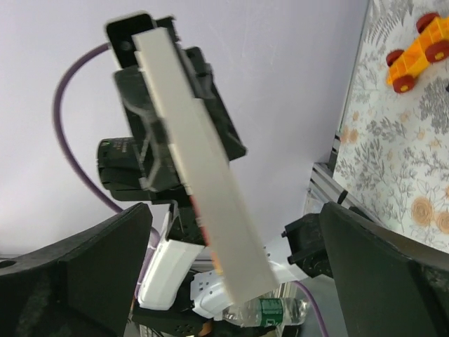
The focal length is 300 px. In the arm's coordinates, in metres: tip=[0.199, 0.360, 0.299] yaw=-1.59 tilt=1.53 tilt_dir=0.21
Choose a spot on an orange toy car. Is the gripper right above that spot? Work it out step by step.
Orange toy car: pixel (429, 50)
Spot straight below the gripper: right of the picture
Offset right in the picture ≈ -0.083 m
Offset up in the picture ≈ 0.246 m
Picture right, in the arm's axes = (cos(yaw), sin(yaw)) = (cos(-1.59), sin(-1.59)) = (-0.019, -1.000)
Picture up, in the arm's axes = (-sin(yaw), cos(yaw)) = (1.000, -0.019)
Move = offset right · picture right + offset up · picture up = -0.083 · (-0.019, -1.000) + 0.246 · (1.000, -0.019) = (0.248, 0.078) m
Target = tip + move = (0.199, 0.360) + (0.248, 0.078) = (0.447, 0.438) m
Distance to move = √(0.248² + 0.078²) = 0.260 m
Lined up (within 0.02 m)? 0.260 ≥ 0.02, so no
